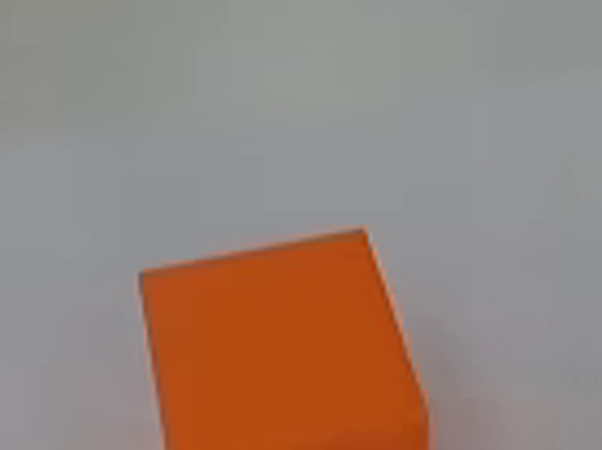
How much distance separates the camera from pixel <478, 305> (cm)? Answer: It's 55.4 cm away.
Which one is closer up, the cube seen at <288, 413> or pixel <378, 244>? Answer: I'd say the cube seen at <288, 413>.
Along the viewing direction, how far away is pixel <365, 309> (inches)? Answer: It's 17.8 in away.
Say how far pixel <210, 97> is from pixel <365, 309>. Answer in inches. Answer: Roughly 9.1 in in a straight line.
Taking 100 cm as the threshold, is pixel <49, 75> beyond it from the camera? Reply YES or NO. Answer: NO
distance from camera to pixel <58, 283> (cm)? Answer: About 57.5 cm.
